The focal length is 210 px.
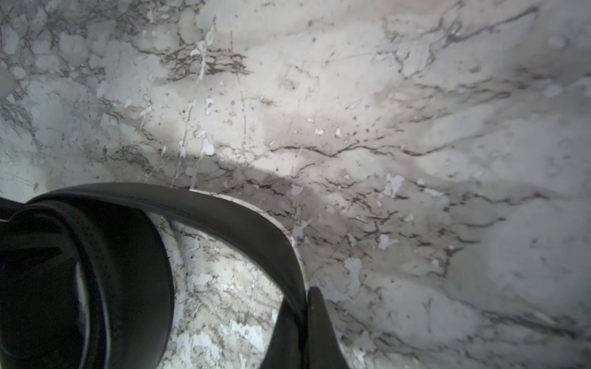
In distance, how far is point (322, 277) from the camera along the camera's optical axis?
10.8 centimetres

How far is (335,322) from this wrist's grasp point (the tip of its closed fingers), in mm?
27

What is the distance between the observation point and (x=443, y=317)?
0.303ft

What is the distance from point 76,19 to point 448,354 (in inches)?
12.68

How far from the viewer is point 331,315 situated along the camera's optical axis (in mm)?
106

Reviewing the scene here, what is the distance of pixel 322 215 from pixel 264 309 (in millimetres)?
60

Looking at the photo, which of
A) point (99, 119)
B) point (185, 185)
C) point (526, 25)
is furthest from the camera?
point (99, 119)

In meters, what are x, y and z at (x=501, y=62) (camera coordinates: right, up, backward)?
(0.088, 0.049, -0.089)

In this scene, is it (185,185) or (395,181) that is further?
(185,185)

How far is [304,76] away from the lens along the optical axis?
0.371 feet

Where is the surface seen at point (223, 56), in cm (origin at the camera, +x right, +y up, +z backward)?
(-4.6, 7.3, -12.8)

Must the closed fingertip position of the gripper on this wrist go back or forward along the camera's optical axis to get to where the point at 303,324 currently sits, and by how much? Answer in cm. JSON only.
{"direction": "back", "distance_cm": 2.2}

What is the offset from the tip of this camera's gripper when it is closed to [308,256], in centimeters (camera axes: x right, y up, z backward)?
(0.5, 1.4, -1.5)

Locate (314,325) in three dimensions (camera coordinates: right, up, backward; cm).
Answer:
(0.6, -4.6, -7.1)

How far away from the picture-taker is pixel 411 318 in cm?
9.6

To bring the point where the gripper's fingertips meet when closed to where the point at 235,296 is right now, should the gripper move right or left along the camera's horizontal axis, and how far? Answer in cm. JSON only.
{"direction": "left", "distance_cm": 3.7}

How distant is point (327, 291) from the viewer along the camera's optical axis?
0.107 metres

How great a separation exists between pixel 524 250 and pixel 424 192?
4.3 cm

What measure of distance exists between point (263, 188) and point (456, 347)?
113 millimetres

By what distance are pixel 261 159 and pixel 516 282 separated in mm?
127

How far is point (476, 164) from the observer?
0.297 ft

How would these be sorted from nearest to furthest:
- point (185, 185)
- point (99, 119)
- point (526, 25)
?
point (526, 25), point (185, 185), point (99, 119)

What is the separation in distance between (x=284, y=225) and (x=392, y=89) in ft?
0.277

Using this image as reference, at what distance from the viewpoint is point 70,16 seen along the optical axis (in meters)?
0.170

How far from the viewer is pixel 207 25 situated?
5.19 inches

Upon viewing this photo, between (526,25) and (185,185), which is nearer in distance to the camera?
(526,25)

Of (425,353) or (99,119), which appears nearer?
(425,353)
